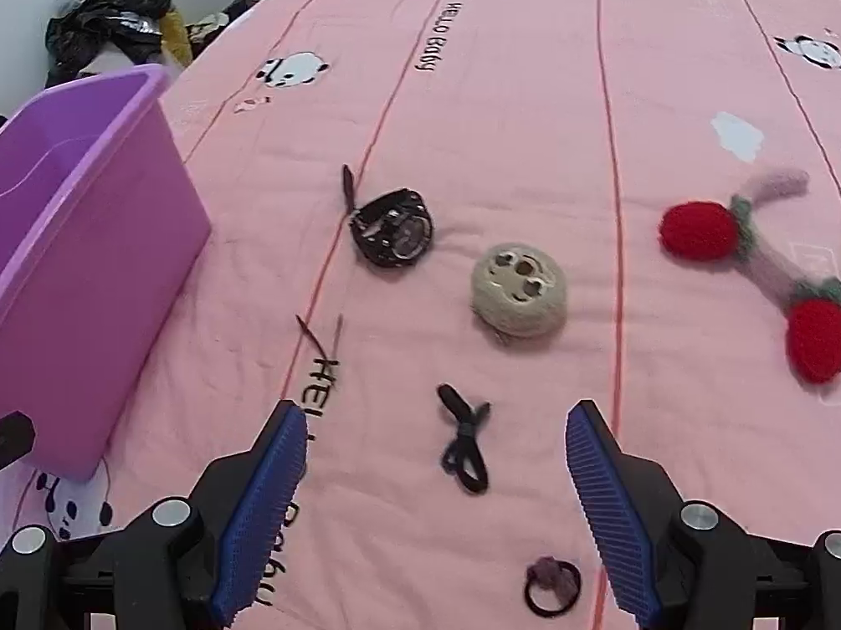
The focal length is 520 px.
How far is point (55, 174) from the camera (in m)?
0.47
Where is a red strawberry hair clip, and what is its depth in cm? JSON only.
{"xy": [760, 267], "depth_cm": 35.2}
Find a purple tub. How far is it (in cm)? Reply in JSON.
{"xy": [99, 258], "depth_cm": 33.8}
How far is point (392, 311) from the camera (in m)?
0.41
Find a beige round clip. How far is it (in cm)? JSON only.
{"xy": [521, 292], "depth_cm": 36.0}
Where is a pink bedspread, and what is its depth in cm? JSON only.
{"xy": [684, 58], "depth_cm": 55.1}
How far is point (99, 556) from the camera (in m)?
0.07
